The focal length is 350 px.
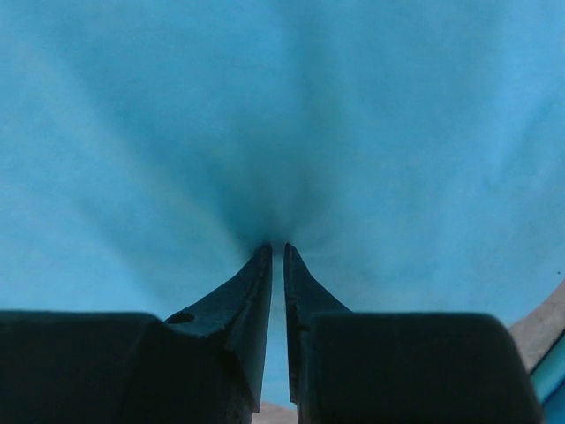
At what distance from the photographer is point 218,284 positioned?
3.88 inches

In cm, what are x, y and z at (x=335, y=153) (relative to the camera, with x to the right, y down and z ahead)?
(1.7, -2.1, 12.7)

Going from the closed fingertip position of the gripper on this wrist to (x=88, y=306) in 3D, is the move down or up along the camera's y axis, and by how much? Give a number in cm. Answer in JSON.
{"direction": "down", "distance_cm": 2.4}

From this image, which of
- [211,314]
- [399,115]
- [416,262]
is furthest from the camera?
[416,262]

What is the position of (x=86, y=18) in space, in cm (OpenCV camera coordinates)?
(-5.4, -5.1, 9.1)

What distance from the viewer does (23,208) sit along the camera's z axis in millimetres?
122

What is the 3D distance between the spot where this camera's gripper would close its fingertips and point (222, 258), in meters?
0.024

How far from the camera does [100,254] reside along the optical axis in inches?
5.45

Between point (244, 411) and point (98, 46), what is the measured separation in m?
0.111

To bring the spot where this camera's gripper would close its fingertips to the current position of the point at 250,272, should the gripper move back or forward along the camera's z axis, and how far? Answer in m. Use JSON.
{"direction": "back", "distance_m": 0.035}

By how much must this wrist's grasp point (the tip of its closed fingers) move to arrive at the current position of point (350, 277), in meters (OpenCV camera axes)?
(0.036, 0.015, 0.021)

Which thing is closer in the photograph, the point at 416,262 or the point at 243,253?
the point at 243,253

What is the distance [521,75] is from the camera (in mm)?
120

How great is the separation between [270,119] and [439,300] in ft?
0.479

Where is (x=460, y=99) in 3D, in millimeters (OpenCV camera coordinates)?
(61, -39, 122)

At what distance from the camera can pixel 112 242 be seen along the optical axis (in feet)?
0.446

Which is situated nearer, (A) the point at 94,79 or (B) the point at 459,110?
(A) the point at 94,79

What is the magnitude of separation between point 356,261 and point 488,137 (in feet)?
0.251

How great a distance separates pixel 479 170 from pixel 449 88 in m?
0.043

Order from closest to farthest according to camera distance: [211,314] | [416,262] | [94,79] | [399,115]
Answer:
1. [211,314]
2. [94,79]
3. [399,115]
4. [416,262]

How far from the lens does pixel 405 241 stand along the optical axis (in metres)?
0.162

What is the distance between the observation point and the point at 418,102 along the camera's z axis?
120mm

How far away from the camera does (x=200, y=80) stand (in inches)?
4.11

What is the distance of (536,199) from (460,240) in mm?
38

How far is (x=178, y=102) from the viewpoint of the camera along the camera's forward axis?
0.352 ft

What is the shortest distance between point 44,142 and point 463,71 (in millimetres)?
139
